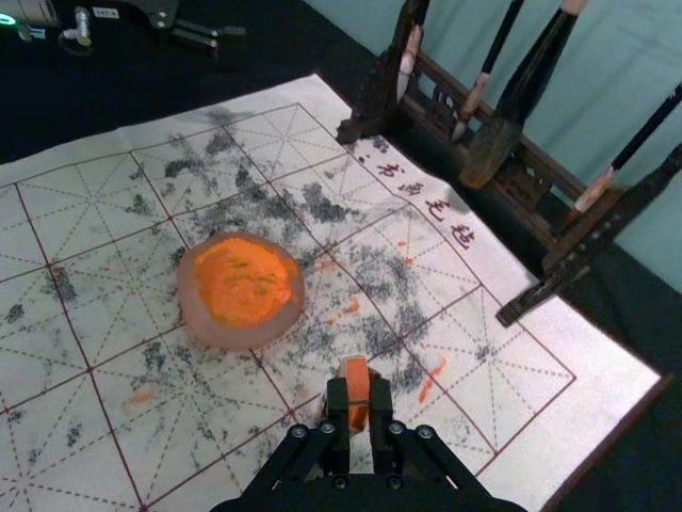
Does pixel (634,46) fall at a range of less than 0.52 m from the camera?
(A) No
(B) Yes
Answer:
B
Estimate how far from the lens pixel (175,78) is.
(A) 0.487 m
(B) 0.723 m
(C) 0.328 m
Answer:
A
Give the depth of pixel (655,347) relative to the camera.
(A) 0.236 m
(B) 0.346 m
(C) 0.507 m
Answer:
B
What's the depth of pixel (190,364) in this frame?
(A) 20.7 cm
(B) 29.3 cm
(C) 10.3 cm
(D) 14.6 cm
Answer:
B
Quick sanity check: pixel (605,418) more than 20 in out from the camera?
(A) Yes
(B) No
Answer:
B
